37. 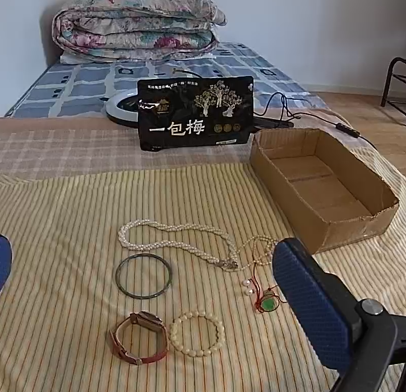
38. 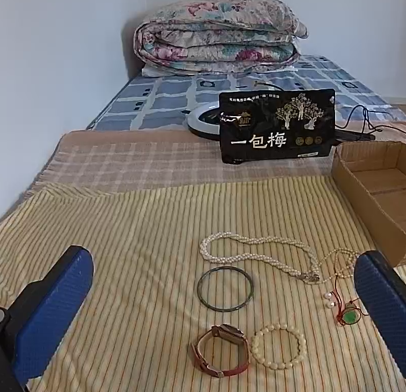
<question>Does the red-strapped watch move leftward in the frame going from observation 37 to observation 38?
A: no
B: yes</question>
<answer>A</answer>
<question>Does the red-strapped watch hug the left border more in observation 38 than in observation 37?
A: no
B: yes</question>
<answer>A</answer>
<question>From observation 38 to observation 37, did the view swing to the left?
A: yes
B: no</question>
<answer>B</answer>
